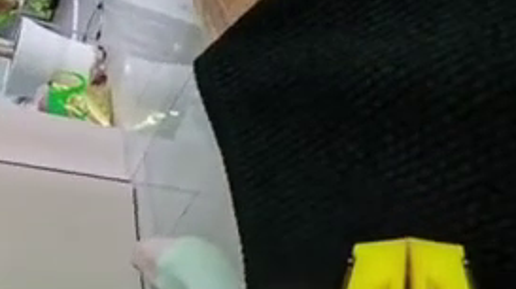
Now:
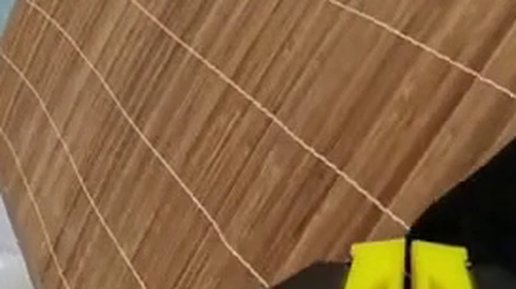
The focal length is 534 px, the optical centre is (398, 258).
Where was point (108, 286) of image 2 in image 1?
out of view
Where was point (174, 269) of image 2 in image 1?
out of view
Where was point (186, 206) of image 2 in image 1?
out of view
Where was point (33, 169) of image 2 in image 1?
out of view
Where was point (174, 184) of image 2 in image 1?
out of view
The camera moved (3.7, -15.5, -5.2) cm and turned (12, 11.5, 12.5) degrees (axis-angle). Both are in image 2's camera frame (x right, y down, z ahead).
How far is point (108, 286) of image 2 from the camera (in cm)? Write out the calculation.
In image 1: out of view, so can't triangulate
Estimated depth: about 35.4 cm
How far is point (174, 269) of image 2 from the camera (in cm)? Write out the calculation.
In image 1: out of view, so can't triangulate
Estimated depth: about 31.5 cm
